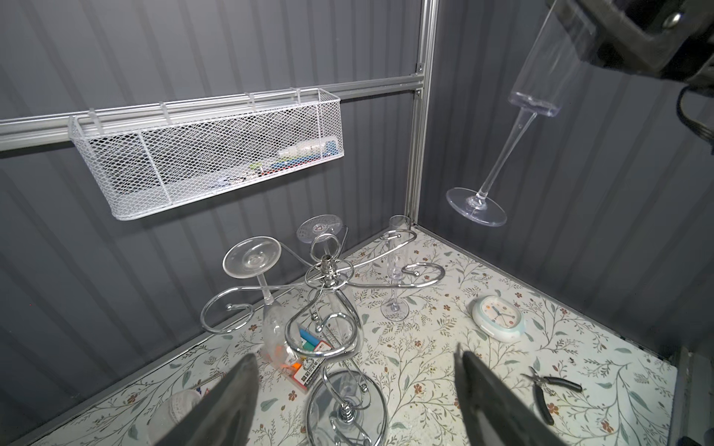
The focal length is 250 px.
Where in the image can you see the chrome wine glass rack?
(328, 270)

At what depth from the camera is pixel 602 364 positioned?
0.506m

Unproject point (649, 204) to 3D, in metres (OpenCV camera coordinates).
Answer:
(0.579, -0.035, 0.494)

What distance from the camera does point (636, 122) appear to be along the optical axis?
1.545 feet

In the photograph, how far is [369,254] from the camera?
0.811 metres

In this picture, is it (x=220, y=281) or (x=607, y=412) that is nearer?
(x=607, y=412)

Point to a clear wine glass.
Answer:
[536,77]

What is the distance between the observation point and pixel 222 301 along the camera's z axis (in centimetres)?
63.2

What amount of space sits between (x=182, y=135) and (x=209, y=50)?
18.3cm

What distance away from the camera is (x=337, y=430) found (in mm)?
423

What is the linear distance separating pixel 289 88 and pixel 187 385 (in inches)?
24.16

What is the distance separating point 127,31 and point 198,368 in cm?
57.8

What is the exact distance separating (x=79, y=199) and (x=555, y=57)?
641 mm

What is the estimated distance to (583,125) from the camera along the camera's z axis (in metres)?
0.530

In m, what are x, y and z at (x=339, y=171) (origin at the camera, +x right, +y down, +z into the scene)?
(-0.050, -0.139, 0.716)

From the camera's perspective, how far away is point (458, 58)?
26.78 inches

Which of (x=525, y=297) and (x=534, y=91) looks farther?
(x=525, y=297)

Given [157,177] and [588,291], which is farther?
[588,291]

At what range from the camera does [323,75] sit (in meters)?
0.576
